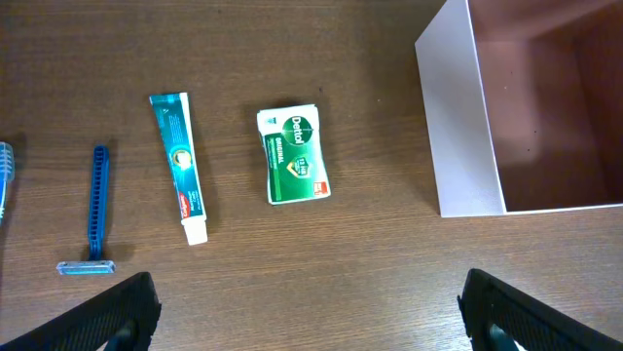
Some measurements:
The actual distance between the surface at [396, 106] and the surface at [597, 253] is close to 25.8 cm.
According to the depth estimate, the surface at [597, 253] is 32.5 cm from the camera.
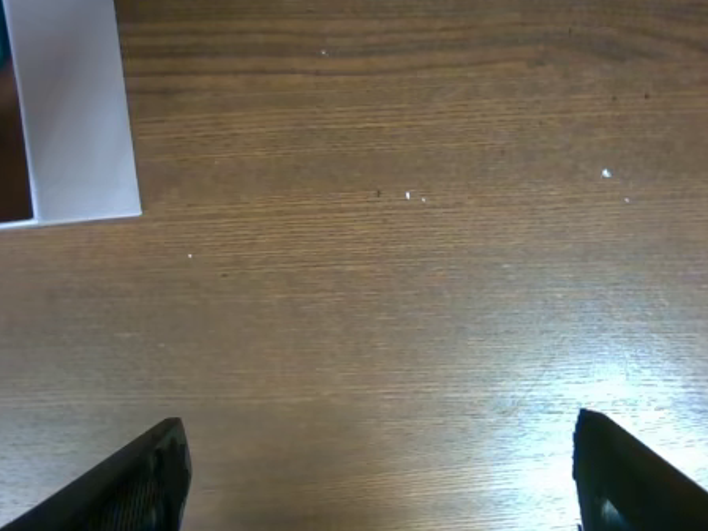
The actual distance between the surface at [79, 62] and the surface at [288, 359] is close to 19.5 cm.
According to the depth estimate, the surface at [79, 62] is 26.9 cm from the camera.
